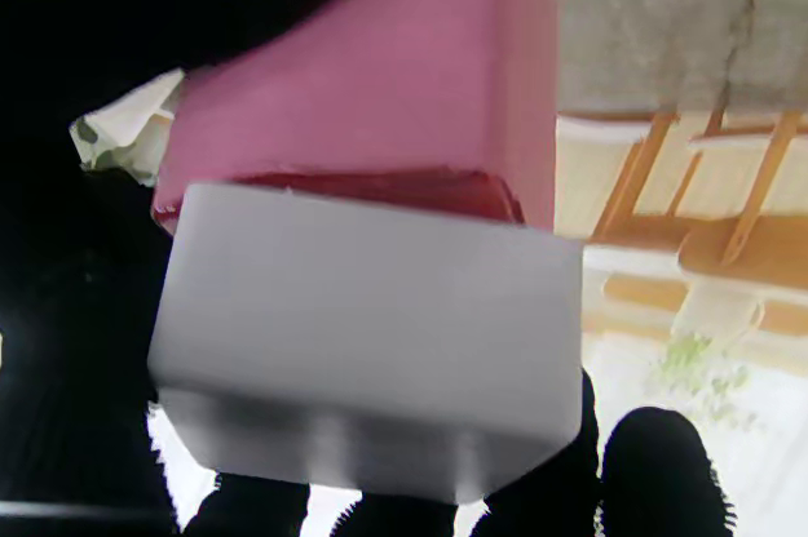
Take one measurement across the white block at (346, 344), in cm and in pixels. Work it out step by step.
True size ≈ 5.4 cm
Endpoints: (158, 318), (581, 377)
Size in the image = √((581 - 158)² + (377 - 318)²) = 427 px
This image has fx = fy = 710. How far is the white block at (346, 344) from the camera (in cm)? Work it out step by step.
Depth = focal length · true size / size in the image = 710 · 5.4 / 427 = 9.0 cm
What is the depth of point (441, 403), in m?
0.088
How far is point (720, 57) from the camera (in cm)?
42.2
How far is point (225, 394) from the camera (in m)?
0.089
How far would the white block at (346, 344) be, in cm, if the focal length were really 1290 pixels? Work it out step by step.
Depth = focal length · true size / size in the image = 1290 · 5.4 / 427 = 16.3 cm
